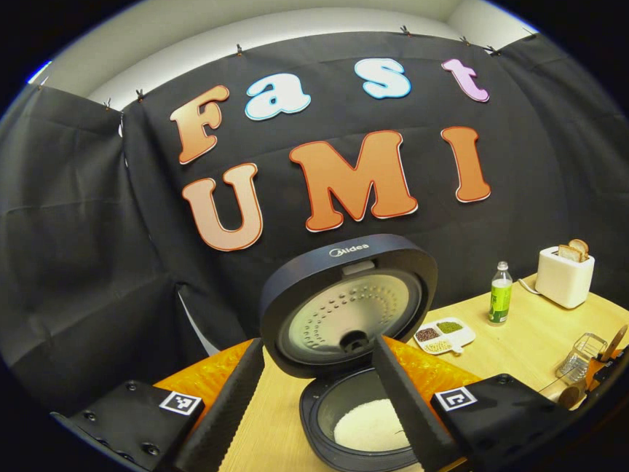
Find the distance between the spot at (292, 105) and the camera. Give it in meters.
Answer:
About 0.656 meters.
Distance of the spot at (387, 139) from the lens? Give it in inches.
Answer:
About 24.6 inches.
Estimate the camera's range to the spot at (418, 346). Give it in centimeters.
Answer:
About 51.4 centimeters.
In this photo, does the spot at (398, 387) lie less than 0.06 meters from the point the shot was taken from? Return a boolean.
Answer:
False
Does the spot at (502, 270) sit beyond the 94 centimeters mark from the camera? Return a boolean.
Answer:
False
